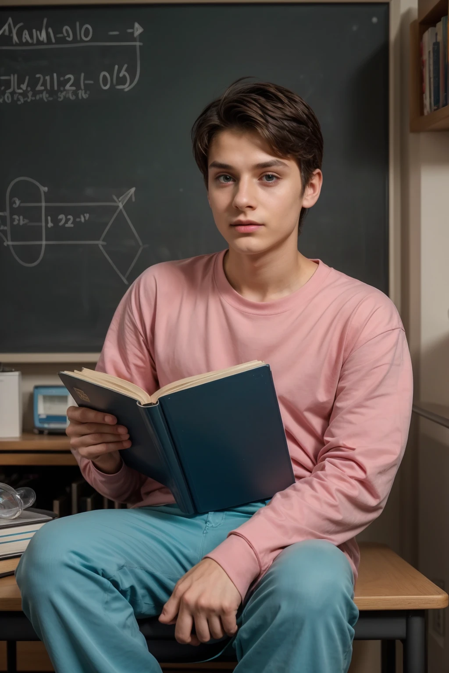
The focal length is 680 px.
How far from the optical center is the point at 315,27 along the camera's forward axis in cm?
202

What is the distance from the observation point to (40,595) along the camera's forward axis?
3.34 feet

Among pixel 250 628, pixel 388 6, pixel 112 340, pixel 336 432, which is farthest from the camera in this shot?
pixel 388 6

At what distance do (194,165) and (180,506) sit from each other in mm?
1192

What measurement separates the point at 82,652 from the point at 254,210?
32.0 inches

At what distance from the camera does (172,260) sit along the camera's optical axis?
2.08m

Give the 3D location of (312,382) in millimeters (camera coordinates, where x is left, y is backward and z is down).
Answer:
(-172, -1323, 90)

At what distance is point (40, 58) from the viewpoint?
2051 millimetres

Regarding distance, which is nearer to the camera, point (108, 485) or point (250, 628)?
point (250, 628)

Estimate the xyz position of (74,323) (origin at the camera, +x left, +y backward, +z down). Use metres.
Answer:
(0.46, -2.08, -0.04)

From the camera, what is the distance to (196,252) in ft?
6.78

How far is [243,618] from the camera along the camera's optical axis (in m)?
1.07

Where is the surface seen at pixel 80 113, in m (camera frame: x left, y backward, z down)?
(0.44, -2.06, -0.68)

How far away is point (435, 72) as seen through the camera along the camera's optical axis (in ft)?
5.87

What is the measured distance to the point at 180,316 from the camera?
56.1 inches

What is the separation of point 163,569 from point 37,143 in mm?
1410

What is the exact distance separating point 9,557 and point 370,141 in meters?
1.50

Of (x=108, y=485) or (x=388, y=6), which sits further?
(x=388, y=6)

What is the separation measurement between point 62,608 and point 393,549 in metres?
1.31

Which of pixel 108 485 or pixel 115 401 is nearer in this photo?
pixel 115 401

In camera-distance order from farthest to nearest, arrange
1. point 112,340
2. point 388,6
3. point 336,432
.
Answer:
point 388,6 → point 112,340 → point 336,432

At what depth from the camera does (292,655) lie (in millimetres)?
954

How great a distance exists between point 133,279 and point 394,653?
48.7 inches
